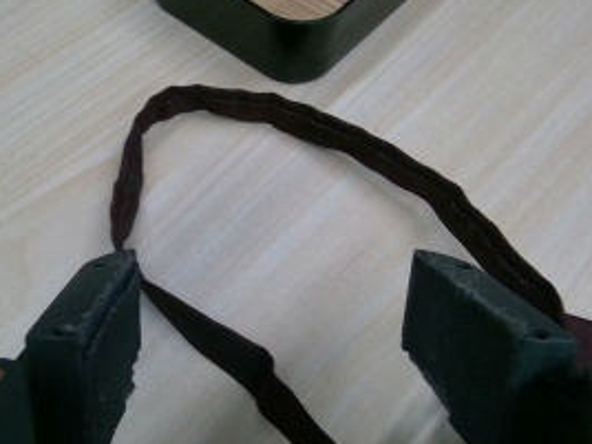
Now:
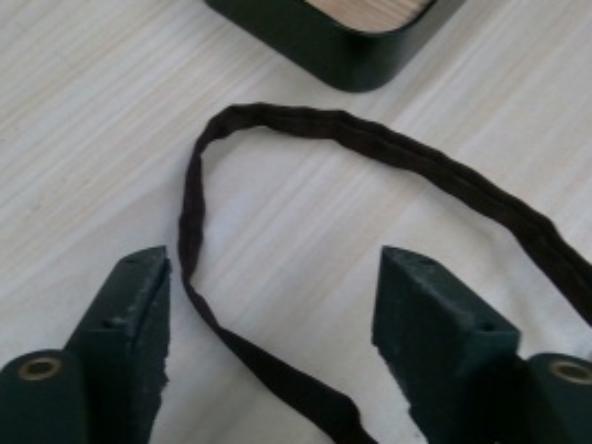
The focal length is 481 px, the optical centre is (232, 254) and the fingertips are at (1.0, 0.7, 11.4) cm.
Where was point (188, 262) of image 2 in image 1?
[122, 226]
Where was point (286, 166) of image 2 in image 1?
[223, 146]
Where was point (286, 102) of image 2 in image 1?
[222, 85]
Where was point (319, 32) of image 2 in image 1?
[257, 26]
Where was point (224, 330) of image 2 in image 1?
[153, 288]
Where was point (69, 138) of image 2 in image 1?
[22, 118]
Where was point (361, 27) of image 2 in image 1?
[291, 17]
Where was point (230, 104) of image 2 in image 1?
[171, 85]
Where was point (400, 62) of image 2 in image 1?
[333, 58]
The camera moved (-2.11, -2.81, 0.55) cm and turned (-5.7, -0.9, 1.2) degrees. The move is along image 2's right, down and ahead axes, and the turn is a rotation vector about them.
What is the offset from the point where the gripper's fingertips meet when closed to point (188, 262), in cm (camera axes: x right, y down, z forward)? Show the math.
In image 1: (122, 226)
Lens distortion: small
Without the rotation = (122, 226) rotated by (5.7, 0.9, -1.2) degrees = (128, 180)
Disparity in y = 180 − 262 = -82 px
Pixels from centre = 180 − 254 = -74 px
Depth = (focal length × move down − pixels from centre × move ahead) ÷ disparity = (481 × (-2.81) − (-74) × 0.55) ÷ (-82) = (-1351.61 − (-40.7)) ÷ (-82) = -1310.91 ÷ (-82) = 16.0 cm
Right of the camera = (x − centre x) × depth ÷ focal length = (188 − 232) × 16.0 ÷ 481 = -1.5 cm
Down from the camera = (y − centre y) × depth ÷ focal length = (262 − 254) × 16.0 ÷ 481 = 0.3 cm
Offset = (right, down, depth) − fingertips = (-1.5, 0.3, 16.0) − (1.0, 0.7, 11.4) = (-2.5, -0.4, 4.6) cm
Is that point where the fingertips would close? no
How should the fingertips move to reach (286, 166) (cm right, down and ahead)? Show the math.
In image 1: (223, 146)
Lens distortion: small
Without the rotation = (223, 146) rotated by (5.7, 0.9, -1.2) degrees = (228, 95)
Disparity in y = 95 − 166 = -71 px
Pixels from centre = 95 − 254 = -159 px
Depth = (focal length × move down − pixels from centre × move ahead) ÷ disparity = (481 × (-2.81) − (-159) × 0.55) ÷ (-71) = (-1351.61 − (-87.45)) ÷ (-71) = -1264.16 ÷ (-71) = 17.8 cm
Right of the camera = (x − centre x) × depth ÷ focal length = (286 − 232) × 17.8 ÷ 481 = 2.0 cm
Down from the camera = (y − centre y) × depth ÷ focal length = (166 − 254) × 17.8 ÷ 481 = -3.3 cm
Offset = (right, down, depth) − fingertips = (2.0, -3.3, 17.8) − (1.0, 0.7, 11.4) = (1.0, -4.0, 6.4) cm
Is that point where the fingertips would close? no
